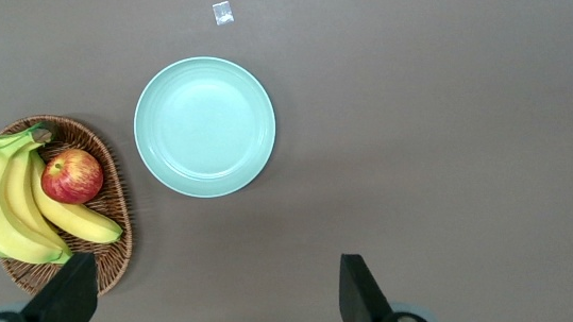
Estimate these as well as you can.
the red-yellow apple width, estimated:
8cm
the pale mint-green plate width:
20cm
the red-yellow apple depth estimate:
55cm
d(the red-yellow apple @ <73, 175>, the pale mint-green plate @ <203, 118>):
19cm
